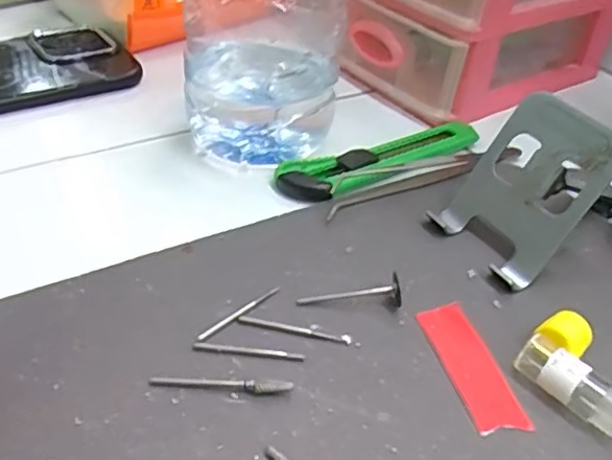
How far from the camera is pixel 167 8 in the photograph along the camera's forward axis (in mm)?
436

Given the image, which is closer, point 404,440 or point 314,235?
point 404,440

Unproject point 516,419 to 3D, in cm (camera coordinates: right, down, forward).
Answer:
(7.7, 7.0, 23.6)

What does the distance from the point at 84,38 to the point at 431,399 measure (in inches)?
13.33

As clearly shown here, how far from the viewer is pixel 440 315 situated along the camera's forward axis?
274mm

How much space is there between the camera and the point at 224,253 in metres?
0.290

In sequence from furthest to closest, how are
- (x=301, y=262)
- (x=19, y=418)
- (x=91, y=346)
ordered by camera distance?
(x=301, y=262) → (x=91, y=346) → (x=19, y=418)

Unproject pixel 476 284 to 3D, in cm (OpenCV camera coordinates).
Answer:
(7.7, 2.5, 29.1)

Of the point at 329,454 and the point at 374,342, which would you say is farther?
the point at 374,342

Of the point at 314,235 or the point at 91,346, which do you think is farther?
the point at 314,235

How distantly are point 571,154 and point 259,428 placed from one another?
0.597 feet

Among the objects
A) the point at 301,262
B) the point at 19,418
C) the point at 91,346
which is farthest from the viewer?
the point at 301,262

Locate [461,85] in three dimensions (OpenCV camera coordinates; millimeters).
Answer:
(95, -89, 394)

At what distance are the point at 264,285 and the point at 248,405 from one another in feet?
0.198

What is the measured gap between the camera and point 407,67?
0.420 m

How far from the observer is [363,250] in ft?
0.995

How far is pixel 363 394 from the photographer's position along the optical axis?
0.238 metres

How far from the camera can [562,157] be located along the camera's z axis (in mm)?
291

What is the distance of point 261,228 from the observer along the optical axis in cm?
31.1

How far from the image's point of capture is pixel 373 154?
35.7cm

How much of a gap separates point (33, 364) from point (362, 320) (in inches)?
5.05

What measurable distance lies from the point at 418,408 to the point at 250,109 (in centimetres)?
20.3

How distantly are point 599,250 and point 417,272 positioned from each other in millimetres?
98
